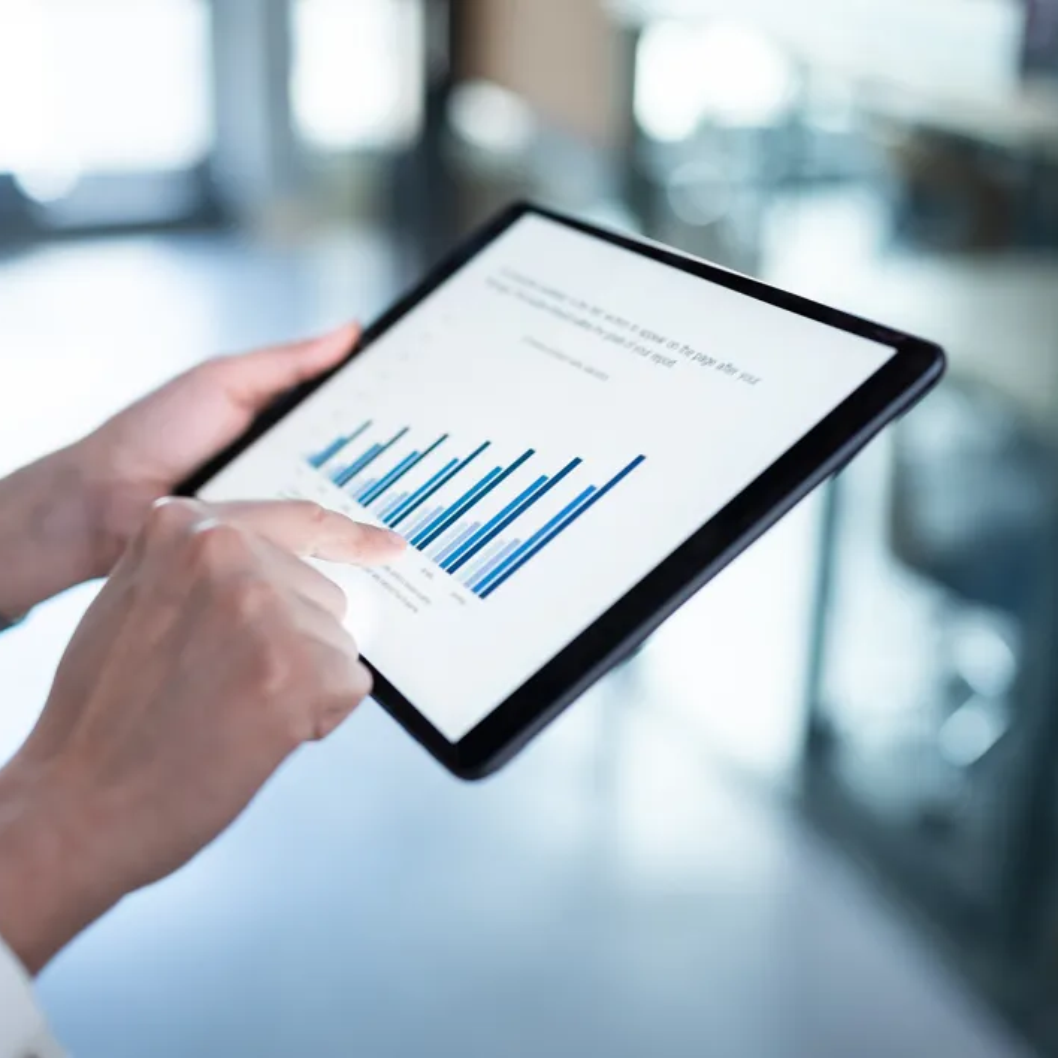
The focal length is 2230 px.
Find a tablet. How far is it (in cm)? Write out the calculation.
Location: (559, 461)
Edges: (336, 576), (845, 313)
Span in the image = sqrt((845 - 336)^2 + (576 - 313)^2) = 573 px
Actual span ≈ 18.8 cm
Depth = focal length * actual span / span in the image = 2230 * 18.8 / 573 = 73.2 cm
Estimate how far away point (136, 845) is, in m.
0.63
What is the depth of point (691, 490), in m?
0.71
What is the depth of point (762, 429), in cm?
70.7
